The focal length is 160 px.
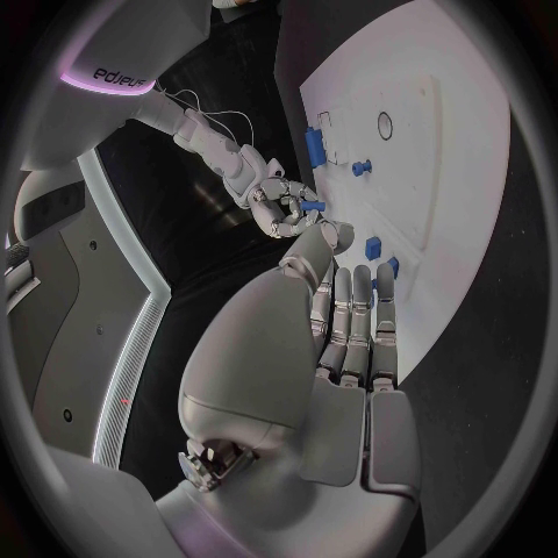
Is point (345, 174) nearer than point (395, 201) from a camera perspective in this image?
No

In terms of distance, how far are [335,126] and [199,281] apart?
5.072 ft

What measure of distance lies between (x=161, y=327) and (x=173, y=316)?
0.665 feet

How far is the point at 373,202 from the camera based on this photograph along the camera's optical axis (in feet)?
0.54

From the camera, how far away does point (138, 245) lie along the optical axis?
1179 millimetres

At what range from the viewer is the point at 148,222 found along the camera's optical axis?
1.11 m

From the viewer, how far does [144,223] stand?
3.642 ft

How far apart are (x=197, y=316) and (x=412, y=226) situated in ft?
4.44

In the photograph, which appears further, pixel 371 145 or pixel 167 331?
pixel 167 331

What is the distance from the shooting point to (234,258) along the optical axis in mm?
1386

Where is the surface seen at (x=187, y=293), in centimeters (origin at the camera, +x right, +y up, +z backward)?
(-92.3, -9.6, -141.8)

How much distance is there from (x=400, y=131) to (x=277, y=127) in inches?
37.42

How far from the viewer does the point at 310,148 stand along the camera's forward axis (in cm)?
24.9

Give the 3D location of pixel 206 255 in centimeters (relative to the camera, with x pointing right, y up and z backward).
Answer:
(-68.4, 19.4, -136.0)

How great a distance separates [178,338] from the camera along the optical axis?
1123 millimetres

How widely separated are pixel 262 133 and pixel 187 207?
728 millimetres

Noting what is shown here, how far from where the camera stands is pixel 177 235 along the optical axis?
47.91 inches

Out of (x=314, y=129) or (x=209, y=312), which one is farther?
(x=209, y=312)

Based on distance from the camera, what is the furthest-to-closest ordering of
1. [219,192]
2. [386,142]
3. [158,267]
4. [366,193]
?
[158,267], [219,192], [366,193], [386,142]

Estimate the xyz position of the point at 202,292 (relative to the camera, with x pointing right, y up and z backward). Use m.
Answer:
(-0.695, -0.078, -1.317)

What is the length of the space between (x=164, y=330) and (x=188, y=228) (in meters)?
0.82

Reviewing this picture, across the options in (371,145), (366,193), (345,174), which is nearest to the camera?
(371,145)

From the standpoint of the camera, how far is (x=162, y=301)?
1426 millimetres
